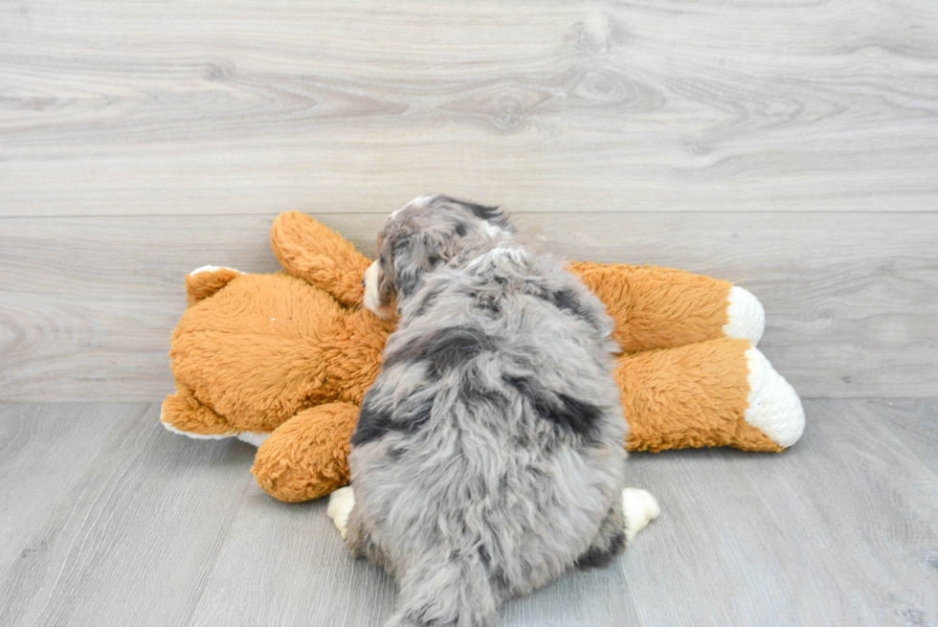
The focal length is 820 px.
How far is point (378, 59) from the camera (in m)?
0.726
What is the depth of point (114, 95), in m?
0.742
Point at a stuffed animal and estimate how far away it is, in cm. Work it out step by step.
Position in the image: (338, 347)
Edge pixels: (170, 356), (792, 390)
Size in pixels = sqrt((792 - 170)^2 + (390 - 356)^2) = 623 px
Physical size ≈ 56.0 cm
Distance = focal length * physical size / size in pixels = 820 * 56.0 / 623 = 73.7 cm
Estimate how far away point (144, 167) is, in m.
0.762
